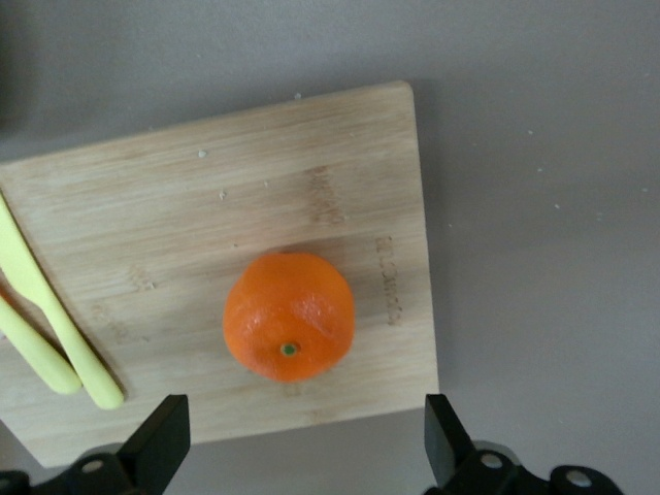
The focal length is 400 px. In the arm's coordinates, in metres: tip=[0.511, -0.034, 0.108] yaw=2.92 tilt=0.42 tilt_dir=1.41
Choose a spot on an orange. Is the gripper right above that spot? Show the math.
Orange: at (290, 308)
Spot straight below the gripper: (309, 331)
Gap right in the image ≈ -0.010 m
Gap up in the image ≈ 0.012 m
Image right, in the arm's axes = (cos(yaw), sin(yaw)) = (cos(2.92), sin(2.92)) = (-0.976, 0.220)
Image up, in the arm's axes = (-sin(yaw), cos(yaw)) = (-0.220, -0.976)
Move = gap right × image right + gap up × image up = -0.010 × (-0.976, 0.220) + 0.012 × (-0.220, -0.976) = (0.007, -0.014) m
Target = tip + move = (0.511, -0.034) + (0.007, -0.014) = (0.518, -0.048) m
Distance to move = √(0.007² + (-0.014)²) = 0.016 m
Lined up (within 0.02 m)? 0.016 < 0.02, so yes
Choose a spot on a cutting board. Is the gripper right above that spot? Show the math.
Cutting board: at (142, 226)
Spot straight below the gripper: (309, 331)
Gap right in the image ≈ -0.096 m
Gap up in the image ≈ 0.037 m
Image right, in the arm's axes = (cos(yaw), sin(yaw)) = (cos(2.92), sin(2.92)) = (-0.976, 0.220)
Image up, in the arm's axes = (-sin(yaw), cos(yaw)) = (-0.220, -0.976)
Move = gap right × image right + gap up × image up = -0.096 × (-0.976, 0.220) + 0.037 × (-0.220, -0.976) = (0.086, -0.057) m
Target = tip + move = (0.511, -0.034) + (0.086, -0.057) = (0.597, -0.091) m
Distance to move = √(0.086² + (-0.057)²) = 0.103 m
Lined up (within 0.02 m)? 0.103 ≥ 0.02, so no
